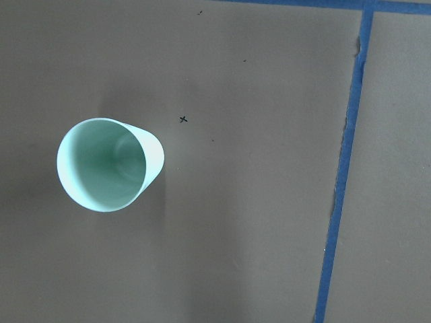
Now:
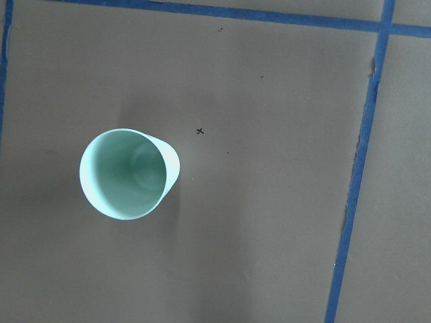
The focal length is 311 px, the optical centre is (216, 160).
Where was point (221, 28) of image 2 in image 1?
[201, 11]
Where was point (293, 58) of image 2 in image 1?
[276, 40]
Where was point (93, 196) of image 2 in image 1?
[72, 189]
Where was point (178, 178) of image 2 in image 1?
[162, 168]
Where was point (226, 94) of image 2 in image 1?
[209, 80]
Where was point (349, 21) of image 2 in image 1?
[333, 0]
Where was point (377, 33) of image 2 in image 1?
[361, 11]
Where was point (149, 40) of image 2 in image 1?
[127, 25]
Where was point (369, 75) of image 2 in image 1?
[354, 55]
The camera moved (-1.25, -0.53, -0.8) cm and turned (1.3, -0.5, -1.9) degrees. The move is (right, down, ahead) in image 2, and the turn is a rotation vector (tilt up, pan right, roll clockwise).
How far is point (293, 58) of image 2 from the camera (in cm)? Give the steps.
Match in image 1: (276, 40)
Lens distortion: small
With the camera's turn undone = (276, 40) rotated by (-1.3, 0.5, 1.9) degrees = (282, 50)
Shift in x = 282 - 293 = -11 px
Pixels from centre = 282 - 216 = 66 px
Depth = (focal length · move right - pixels from centre · move ahead) / shift = (311 · (-1.25) - 66 · (-0.8)) / (-11) = (-388.75 - (-52.8)) / (-11) = -335.95 / (-11) = 30.5 cm
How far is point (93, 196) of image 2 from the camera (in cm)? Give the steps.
Match in image 1: (72, 189)
Lens distortion: small
With the camera's turn undone = (72, 189) rotated by (-1.3, 0.5, 1.9) degrees = (74, 191)
Shift in x = 74 - 93 = -19 px
Pixels from centre = 74 - 216 = -142 px
Depth = (focal length · move right - pixels from centre · move ahead) / shift = (311 · (-1.25) - (-142) · (-0.8)) / (-19) = (-388.75 - 113.6) / (-19) = -502.35 / (-19) = 26.4 cm
